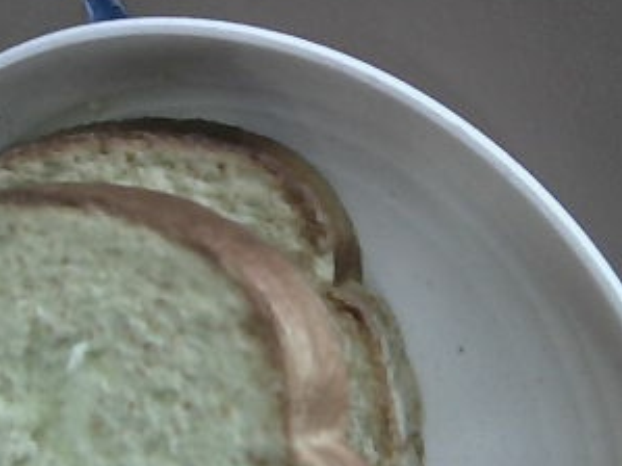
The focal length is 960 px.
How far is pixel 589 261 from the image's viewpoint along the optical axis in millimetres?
187

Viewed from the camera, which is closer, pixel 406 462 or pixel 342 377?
pixel 342 377

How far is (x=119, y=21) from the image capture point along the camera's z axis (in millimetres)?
188

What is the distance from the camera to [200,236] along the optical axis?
163mm

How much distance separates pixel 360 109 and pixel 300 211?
0.03m

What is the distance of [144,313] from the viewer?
0.17 metres

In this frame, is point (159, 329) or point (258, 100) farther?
point (258, 100)

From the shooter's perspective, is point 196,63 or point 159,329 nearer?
point 159,329

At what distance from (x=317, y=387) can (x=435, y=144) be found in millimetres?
57

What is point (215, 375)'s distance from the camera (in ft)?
0.53

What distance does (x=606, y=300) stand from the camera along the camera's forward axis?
18.8cm

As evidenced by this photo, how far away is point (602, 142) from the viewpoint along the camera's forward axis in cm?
18.2

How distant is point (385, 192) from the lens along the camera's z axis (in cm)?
19.6

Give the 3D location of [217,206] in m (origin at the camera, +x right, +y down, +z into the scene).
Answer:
(-0.017, -0.005, 0.176)

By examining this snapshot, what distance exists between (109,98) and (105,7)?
2.2 cm

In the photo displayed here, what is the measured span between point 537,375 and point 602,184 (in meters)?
0.04

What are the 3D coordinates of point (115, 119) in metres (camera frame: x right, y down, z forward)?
(-0.041, -0.024, 0.197)

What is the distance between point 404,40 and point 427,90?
11 mm

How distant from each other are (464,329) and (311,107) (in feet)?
0.18

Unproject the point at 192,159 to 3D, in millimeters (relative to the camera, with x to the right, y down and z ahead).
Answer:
(-22, -14, 179)

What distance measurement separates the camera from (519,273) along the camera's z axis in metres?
0.19
